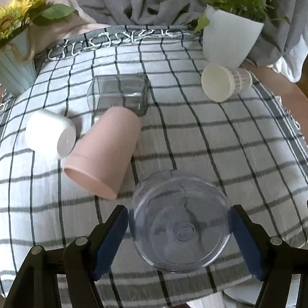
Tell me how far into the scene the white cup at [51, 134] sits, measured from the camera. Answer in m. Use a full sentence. Relative to the camera, the white cup at [51, 134] sits at a depth of 0.208 meters.
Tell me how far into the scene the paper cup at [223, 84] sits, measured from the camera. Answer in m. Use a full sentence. Relative to the camera, the paper cup at [223, 84] sits at a depth of 0.264 meters.
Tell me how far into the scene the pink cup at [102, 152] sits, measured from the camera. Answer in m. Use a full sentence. Relative to the camera, the pink cup at [102, 152] sits at a depth of 0.182 meters.
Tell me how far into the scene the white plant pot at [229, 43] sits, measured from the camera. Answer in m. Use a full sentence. Relative to the camera, the white plant pot at [229, 43] sits at a depth of 0.303 meters.
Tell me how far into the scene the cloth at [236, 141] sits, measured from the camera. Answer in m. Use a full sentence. Relative to the camera, the cloth at [236, 141] sits at a depth of 0.262 meters.
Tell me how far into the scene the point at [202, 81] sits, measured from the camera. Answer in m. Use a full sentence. Relative to the camera, the point at [202, 81] sits at a depth of 0.308 meters.
